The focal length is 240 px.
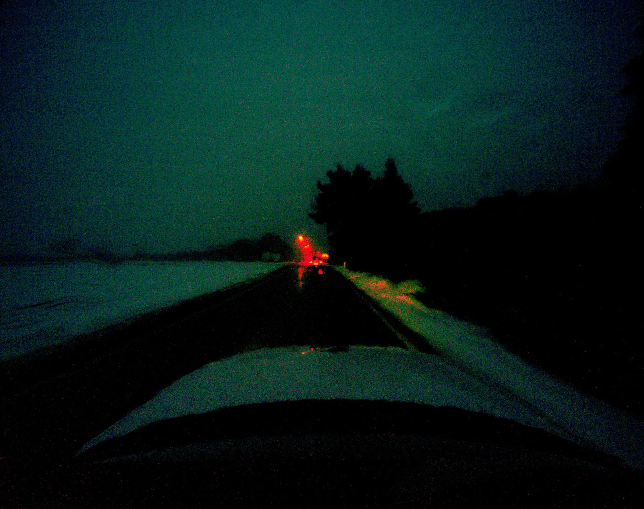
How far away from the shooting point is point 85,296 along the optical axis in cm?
885

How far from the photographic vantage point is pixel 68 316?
688 cm

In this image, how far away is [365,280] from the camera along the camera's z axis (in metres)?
14.0

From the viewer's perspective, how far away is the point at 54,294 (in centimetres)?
935

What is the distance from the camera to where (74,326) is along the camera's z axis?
5175 millimetres

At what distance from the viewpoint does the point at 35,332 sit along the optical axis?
547cm

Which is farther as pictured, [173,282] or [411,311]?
[173,282]

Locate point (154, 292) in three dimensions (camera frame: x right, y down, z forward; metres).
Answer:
(-7.46, 1.68, 10.44)

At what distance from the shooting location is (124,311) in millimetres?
6480

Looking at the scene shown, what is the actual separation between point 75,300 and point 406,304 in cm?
1116

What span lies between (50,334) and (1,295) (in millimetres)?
8030

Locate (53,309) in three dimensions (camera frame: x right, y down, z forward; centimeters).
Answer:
(-822, 167, 725)

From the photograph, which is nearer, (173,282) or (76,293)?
(76,293)

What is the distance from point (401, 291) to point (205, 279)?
40.4 ft

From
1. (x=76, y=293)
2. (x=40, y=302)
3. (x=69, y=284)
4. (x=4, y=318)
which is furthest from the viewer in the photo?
(x=69, y=284)

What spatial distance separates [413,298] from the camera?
8.12 meters

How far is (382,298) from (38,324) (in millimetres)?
9544

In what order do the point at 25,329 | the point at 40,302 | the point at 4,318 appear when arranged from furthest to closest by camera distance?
the point at 40,302 > the point at 4,318 > the point at 25,329

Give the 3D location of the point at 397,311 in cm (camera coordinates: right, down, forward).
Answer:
(189, 154, 643)

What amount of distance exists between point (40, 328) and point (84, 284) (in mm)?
8595

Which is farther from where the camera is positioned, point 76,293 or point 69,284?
point 69,284

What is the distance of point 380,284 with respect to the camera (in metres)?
11.5

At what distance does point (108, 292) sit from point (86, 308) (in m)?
2.47
